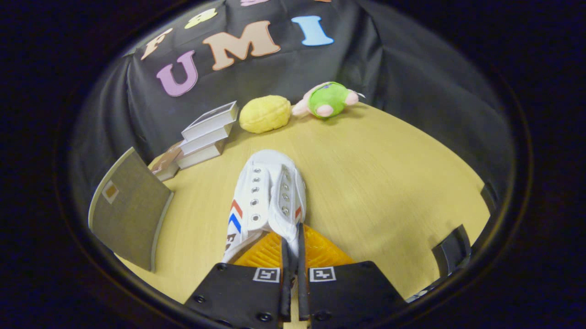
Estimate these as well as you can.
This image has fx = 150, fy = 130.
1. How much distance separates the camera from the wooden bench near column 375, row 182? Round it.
0.21 metres
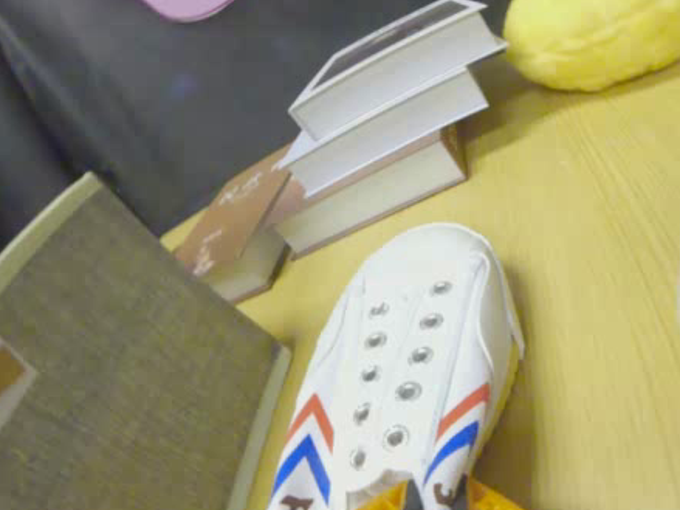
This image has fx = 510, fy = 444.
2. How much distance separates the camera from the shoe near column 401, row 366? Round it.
0.18 metres
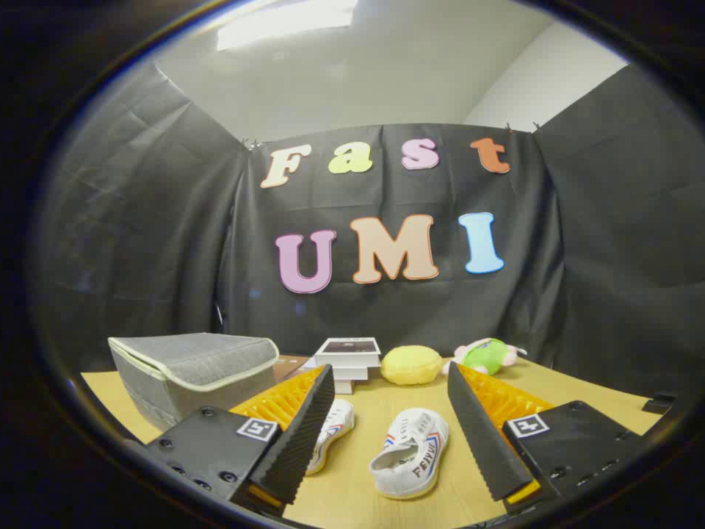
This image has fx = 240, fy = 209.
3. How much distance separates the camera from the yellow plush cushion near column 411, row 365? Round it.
0.56 metres
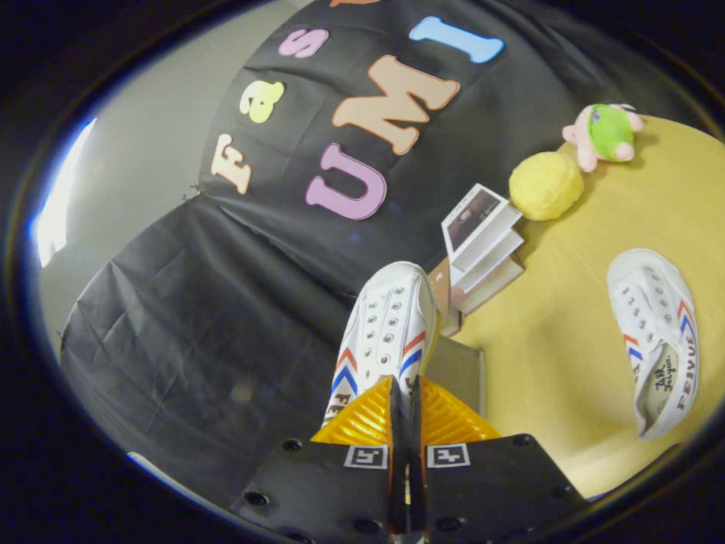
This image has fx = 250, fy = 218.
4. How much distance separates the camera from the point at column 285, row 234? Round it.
1.19 metres
